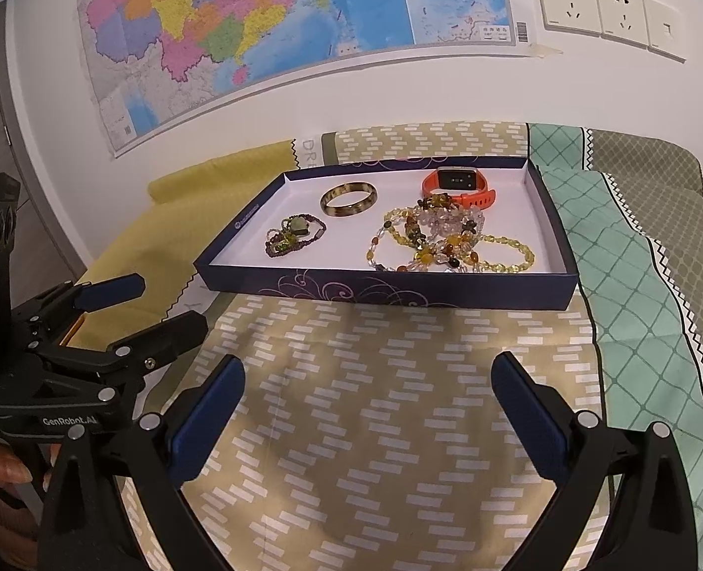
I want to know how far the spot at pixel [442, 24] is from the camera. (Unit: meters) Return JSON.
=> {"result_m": 0.269}
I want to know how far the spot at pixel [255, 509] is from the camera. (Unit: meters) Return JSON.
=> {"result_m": 0.123}
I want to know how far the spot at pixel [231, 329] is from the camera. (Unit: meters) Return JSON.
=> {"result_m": 0.225}
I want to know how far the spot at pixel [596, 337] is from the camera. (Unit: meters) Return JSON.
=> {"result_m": 0.140}
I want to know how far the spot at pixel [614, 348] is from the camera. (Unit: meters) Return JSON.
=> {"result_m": 0.130}
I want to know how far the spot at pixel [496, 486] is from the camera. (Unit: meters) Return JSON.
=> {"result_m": 0.107}
